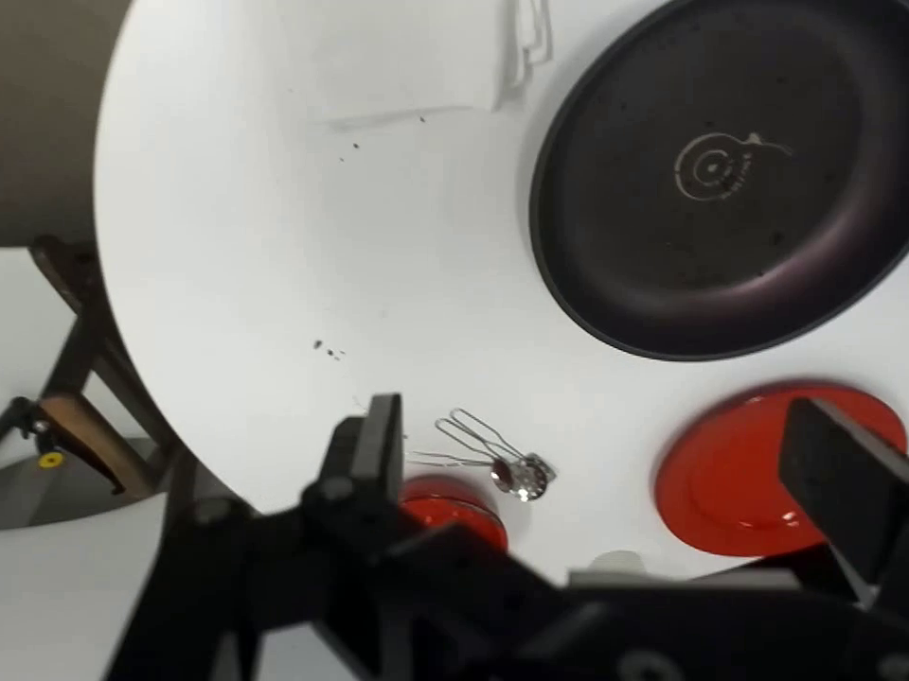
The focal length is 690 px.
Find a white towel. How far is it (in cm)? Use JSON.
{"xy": [393, 58], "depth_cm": 48.9}
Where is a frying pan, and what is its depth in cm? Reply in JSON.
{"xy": [742, 187], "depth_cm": 56.5}
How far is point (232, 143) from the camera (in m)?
0.54
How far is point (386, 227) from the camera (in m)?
0.58
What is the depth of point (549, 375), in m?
0.68
